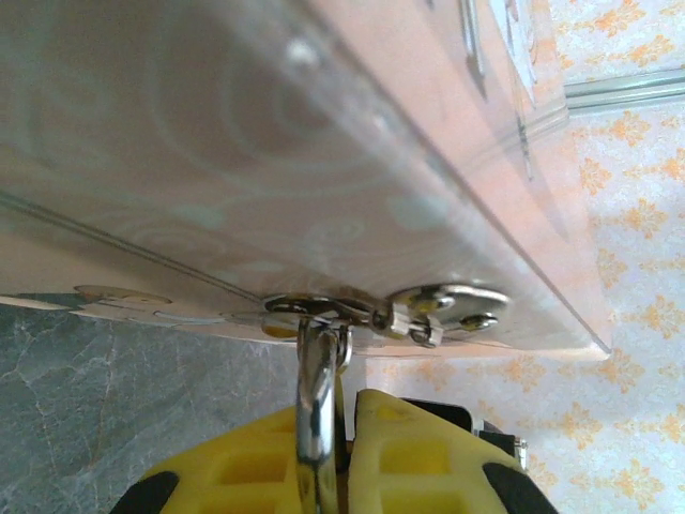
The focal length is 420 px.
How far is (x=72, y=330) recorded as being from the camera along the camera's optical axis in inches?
5.08

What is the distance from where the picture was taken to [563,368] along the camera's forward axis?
0.588 metres

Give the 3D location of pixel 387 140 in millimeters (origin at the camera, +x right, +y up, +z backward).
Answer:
(5, 10, -38)

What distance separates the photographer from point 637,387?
0.561m

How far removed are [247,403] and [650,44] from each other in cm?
68.3

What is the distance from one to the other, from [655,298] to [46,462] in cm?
69.8

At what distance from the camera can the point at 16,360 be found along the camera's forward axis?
0.112 meters

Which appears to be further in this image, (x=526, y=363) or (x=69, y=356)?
(x=526, y=363)

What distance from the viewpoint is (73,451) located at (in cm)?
12.7

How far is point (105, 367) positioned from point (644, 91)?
77.2 cm

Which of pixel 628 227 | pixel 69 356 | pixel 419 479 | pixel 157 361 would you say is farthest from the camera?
pixel 628 227

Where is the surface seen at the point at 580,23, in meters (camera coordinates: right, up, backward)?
(0.309, 0.298, -0.528)

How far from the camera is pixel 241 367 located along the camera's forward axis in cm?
23.5

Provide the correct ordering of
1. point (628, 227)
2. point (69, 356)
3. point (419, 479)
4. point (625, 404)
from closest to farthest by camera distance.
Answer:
point (419, 479) → point (69, 356) → point (625, 404) → point (628, 227)

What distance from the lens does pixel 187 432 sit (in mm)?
183

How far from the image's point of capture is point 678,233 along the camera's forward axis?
58.9 cm

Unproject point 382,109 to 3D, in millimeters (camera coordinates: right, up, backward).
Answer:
(4, 13, -36)

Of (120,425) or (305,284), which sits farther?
(120,425)

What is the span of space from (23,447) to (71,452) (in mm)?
17

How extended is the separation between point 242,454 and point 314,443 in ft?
0.052

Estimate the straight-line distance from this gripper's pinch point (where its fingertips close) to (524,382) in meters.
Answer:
0.586

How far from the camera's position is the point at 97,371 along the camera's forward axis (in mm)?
138

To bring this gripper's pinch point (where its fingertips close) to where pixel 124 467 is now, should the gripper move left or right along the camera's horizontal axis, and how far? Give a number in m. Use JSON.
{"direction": "left", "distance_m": 0.076}

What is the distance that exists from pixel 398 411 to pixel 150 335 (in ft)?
0.392

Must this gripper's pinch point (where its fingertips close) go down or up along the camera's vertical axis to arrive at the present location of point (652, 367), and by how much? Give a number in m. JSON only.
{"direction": "down", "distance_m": 0.113}

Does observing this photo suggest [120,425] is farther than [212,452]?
Yes

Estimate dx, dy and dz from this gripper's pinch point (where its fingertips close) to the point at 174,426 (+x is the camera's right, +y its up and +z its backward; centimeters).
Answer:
(-6.9, -3.6, -8.1)
